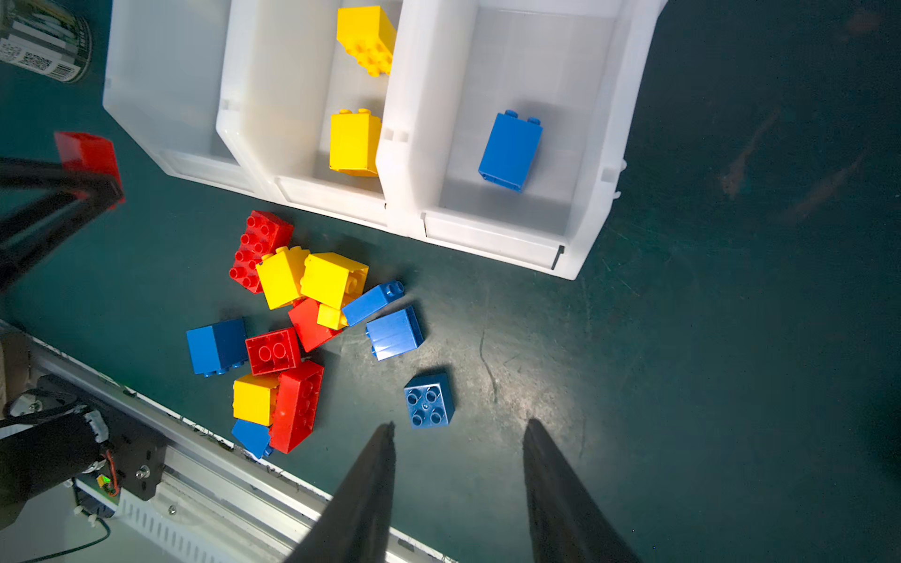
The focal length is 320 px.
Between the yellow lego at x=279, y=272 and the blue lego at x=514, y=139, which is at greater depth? The yellow lego, by depth.
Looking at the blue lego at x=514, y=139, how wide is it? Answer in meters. Something like 0.032 m.
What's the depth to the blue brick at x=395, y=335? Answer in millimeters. Close to 257 mm.
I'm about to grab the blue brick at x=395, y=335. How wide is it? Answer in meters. Around 0.041 m across.
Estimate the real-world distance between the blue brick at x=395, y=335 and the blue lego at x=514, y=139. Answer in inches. About 6.5 in apart.
